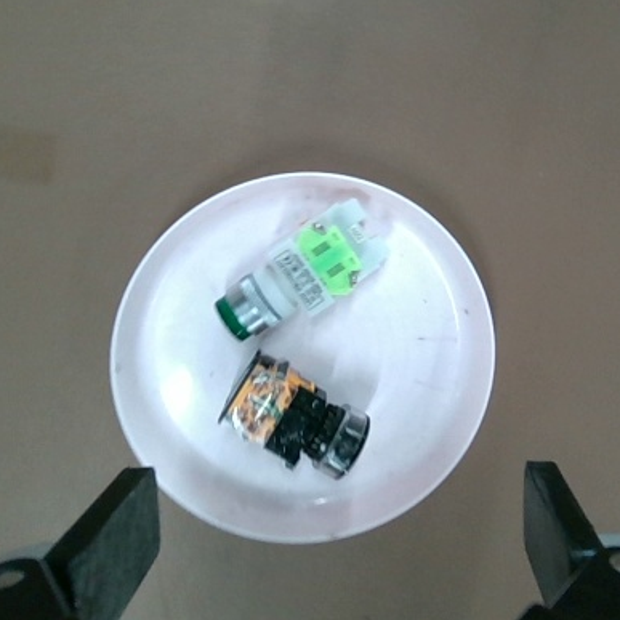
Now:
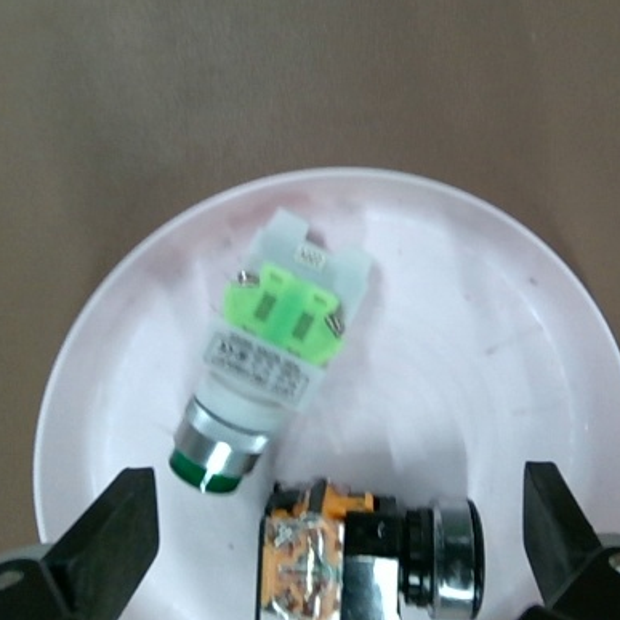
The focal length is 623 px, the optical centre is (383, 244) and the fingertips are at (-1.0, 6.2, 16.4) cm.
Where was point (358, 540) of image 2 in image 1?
[300, 403]
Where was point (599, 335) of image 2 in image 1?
[487, 362]
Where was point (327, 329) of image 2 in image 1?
[348, 278]
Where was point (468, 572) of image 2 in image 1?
[348, 454]
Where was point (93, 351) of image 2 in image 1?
[197, 221]
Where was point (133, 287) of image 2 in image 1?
[240, 197]
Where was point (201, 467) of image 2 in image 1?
[234, 314]
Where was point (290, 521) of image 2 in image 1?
[268, 373]
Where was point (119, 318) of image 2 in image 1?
[221, 210]
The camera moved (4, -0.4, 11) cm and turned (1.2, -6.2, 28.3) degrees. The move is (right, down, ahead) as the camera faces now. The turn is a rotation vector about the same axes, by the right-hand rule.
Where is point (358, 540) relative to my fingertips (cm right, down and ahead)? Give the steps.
Match in image 1: (300, 403)
Lens distortion: small
Corrected for the turn = (300, 403) rotated by (-1.2, 6.2, -28.3) degrees = (453, 420)
Disparity in y = 420 - 540 = -120 px
Pixels from centre = 420 - 244 = 176 px
Depth = (focal length * move down - pixels from centre * move ahead) / disparity = (623 * (-0.4) - 176 * 11) / (-120) = (-249.2 - 1936) / (-120) = -2185.2 / (-120) = 18.2 cm
Right of the camera = (x - centre x) * depth / focal length = (358 - 383) * 18.2 / 623 = -0.7 cm
Down from the camera = (y - centre y) * depth / focal length = (540 - 244) * 18.2 / 623 = 8.6 cm
Offset = (right, down, depth) - fingertips = (-0.7, 8.6, 18.2) - (-1.0, 6.2, 16.4) = (0.3, 2.4, 1.8) cm
Would the fingertips close on that exact spot? no
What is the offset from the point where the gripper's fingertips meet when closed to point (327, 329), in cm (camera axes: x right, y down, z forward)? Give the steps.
Match in image 1: (348, 278)
Lens distortion: small
Corrected for the turn = (348, 278) rotated by (-1.2, 6.2, -28.3) degrees = (436, 287)
Disparity in x = 436 - 327 = 109 px
Pixels from centre = 436 - 383 = 53 px
Depth = (focal length * move right - pixels from centre * move ahead) / disparity = (623 * 4 - 53 * 11) / 109 = (2492 - 583) / 109 = 1909 / 109 = 17.5 cm
Right of the camera = (x - centre x) * depth / focal length = (327 - 383) * 17.5 / 623 = -1.6 cm
Down from the camera = (y - centre y) * depth / focal length = (329 - 244) * 17.5 / 623 = 2.4 cm
Offset = (right, down, depth) - fingertips = (-1.6, 2.4, 17.5) - (-1.0, 6.2, 16.4) = (-0.6, -3.8, 1.1) cm
Would the fingertips close on that exact spot? no
